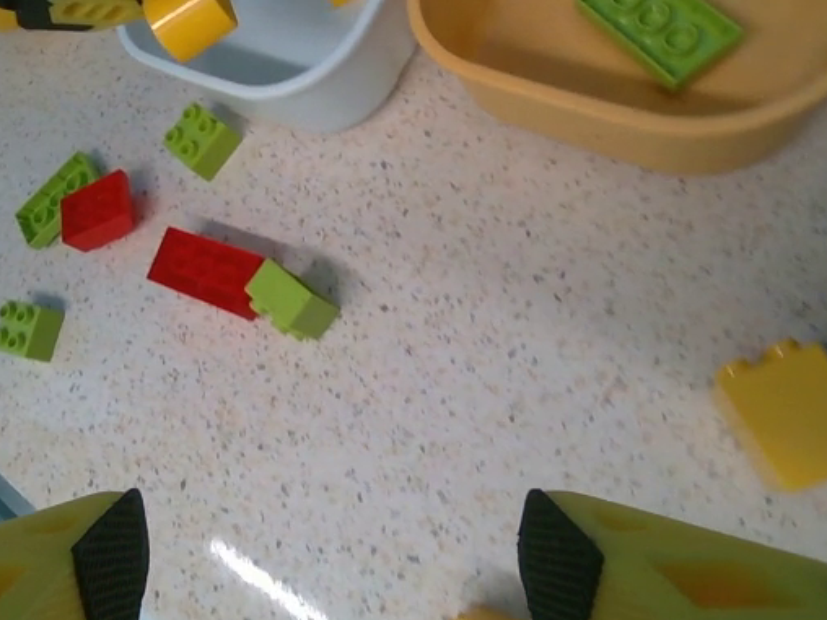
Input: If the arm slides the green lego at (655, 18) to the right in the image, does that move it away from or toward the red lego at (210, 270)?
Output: away from
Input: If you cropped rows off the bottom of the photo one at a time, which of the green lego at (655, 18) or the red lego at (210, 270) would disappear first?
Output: the red lego
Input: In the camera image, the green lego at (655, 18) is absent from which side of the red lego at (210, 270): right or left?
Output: left
